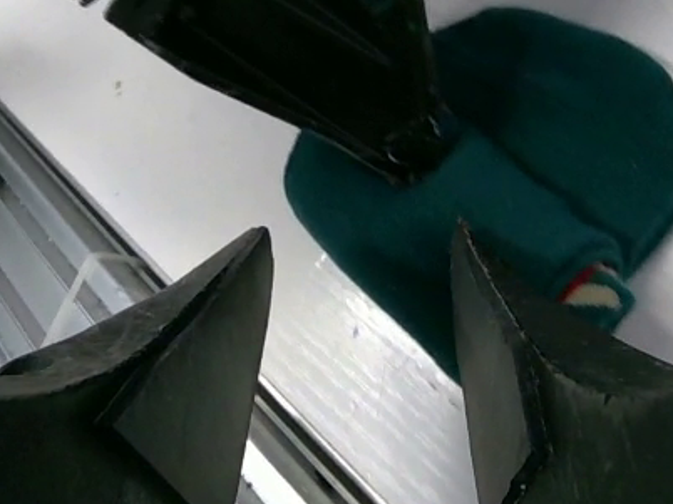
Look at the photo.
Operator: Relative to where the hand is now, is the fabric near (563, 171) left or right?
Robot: Right
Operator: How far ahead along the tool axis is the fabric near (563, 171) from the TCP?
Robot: 0.9 inches
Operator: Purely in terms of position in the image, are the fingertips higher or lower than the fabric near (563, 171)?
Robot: Lower
